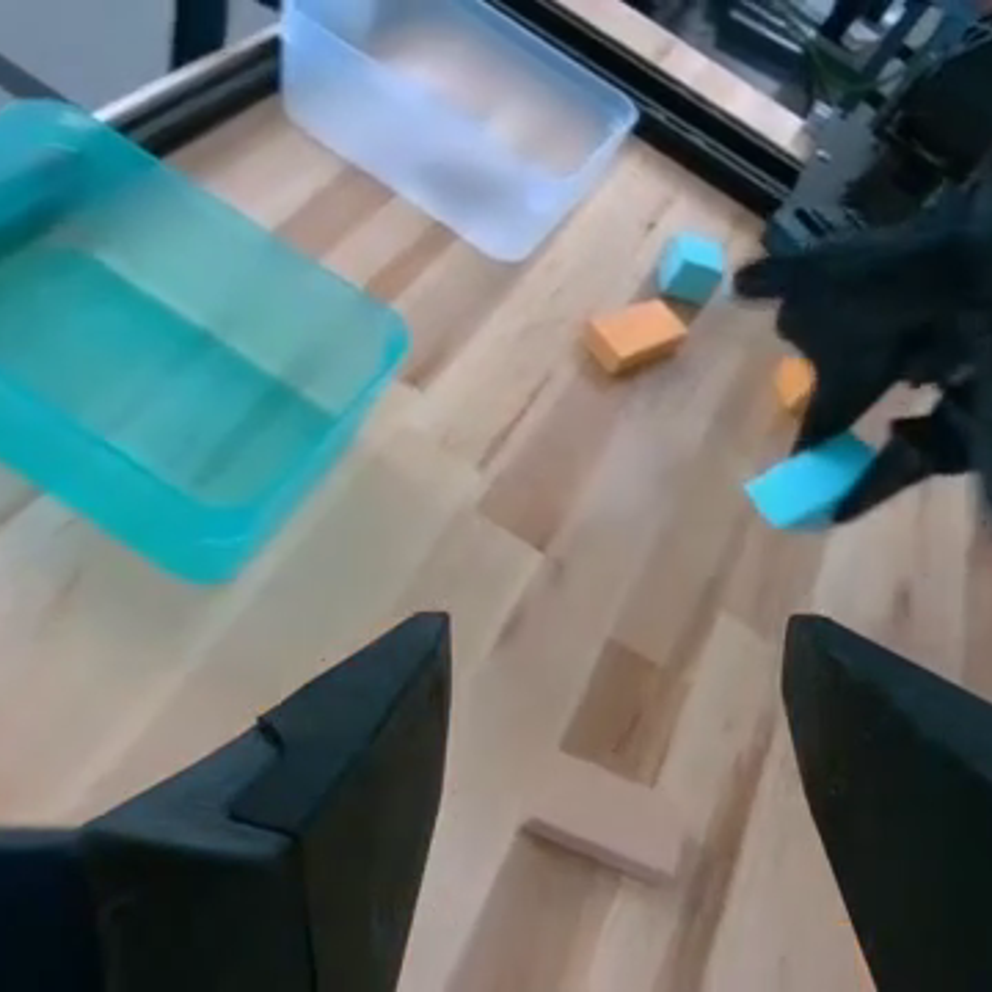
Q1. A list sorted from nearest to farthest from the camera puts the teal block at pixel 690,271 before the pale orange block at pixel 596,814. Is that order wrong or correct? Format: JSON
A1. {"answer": "wrong"}

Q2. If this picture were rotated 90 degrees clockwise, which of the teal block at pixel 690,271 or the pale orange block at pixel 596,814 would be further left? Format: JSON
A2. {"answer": "the pale orange block"}

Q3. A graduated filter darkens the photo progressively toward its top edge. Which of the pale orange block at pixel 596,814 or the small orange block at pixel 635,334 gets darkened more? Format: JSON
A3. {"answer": "the small orange block"}

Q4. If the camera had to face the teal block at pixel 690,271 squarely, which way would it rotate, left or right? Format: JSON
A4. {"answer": "right"}

